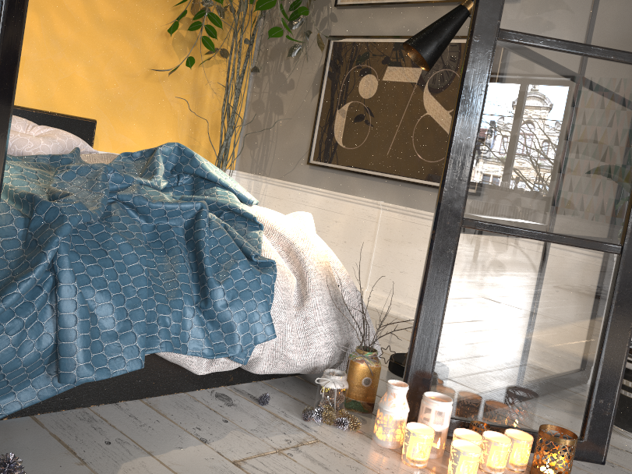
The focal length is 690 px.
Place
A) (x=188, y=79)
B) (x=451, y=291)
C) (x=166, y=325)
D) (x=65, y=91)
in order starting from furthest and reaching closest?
(x=188, y=79), (x=65, y=91), (x=451, y=291), (x=166, y=325)

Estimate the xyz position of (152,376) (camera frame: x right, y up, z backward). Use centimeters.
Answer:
(-47, -40, -201)

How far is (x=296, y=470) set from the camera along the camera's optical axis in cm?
174

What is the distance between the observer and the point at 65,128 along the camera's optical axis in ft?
12.5

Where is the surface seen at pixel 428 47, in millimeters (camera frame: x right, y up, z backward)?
(415, 702, -2521)

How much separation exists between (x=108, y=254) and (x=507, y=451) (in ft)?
3.92

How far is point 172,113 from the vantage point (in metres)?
4.38

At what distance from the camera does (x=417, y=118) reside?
3.76m

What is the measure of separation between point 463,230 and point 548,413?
2.01 feet

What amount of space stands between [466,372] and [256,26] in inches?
108

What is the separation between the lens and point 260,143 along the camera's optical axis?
468cm

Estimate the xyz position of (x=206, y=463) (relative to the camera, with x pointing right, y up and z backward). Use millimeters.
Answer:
(-263, -546, -1690)

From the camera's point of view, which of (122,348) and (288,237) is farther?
(288,237)

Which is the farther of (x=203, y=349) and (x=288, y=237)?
(x=288, y=237)

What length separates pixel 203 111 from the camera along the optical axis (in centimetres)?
454

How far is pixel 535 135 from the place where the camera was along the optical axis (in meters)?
2.00

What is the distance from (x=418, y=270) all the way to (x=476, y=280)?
170 cm

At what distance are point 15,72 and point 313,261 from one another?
1.39 meters

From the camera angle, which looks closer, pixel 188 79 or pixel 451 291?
pixel 451 291

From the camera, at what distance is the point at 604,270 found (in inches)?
80.4

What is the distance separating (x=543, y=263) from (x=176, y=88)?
9.77 ft

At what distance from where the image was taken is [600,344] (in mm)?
2069

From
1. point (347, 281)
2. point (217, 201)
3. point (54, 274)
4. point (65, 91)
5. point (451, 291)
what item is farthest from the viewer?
point (65, 91)
